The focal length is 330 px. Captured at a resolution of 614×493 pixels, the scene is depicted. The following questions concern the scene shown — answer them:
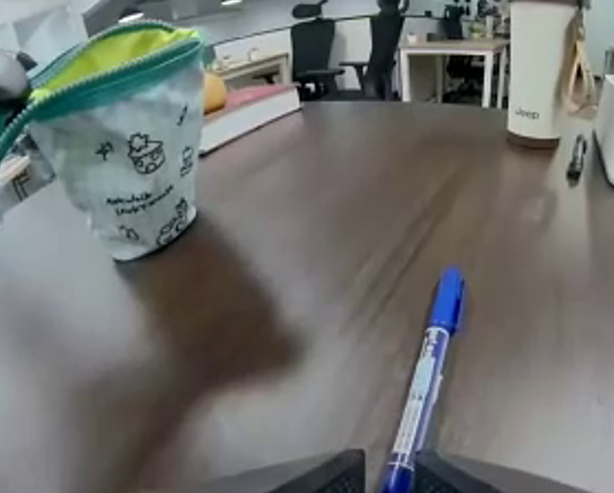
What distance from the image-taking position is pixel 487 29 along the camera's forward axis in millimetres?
3424

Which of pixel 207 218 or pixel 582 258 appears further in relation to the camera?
pixel 207 218

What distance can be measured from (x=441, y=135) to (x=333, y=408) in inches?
14.94

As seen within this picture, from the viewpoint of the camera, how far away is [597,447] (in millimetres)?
77

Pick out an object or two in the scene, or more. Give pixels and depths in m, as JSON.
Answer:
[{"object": "cup", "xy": [540, 60], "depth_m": 0.278}, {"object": "blue pen", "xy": [414, 386], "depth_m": 0.120}]

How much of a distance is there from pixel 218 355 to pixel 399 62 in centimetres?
289.5

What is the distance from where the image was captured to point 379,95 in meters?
2.03

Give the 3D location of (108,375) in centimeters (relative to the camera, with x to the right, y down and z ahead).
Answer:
(-11.4, 6.7, 17.2)

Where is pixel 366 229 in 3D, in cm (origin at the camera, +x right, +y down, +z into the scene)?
(4.2, -1.3, 23.9)

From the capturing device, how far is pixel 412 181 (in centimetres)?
29.3

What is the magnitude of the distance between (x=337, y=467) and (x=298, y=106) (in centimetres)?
68.3

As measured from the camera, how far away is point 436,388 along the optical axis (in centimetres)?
11.9

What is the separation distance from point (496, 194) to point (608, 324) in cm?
15.5

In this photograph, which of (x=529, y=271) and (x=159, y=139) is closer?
(x=529, y=271)

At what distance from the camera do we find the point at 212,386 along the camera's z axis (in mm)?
151

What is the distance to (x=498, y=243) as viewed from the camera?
19.4 cm

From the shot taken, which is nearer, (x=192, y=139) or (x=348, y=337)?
(x=348, y=337)

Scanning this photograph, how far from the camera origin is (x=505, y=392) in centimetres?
11.0
